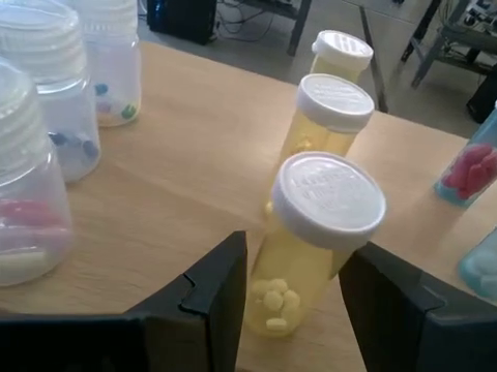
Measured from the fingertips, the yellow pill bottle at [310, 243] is 38 mm away.
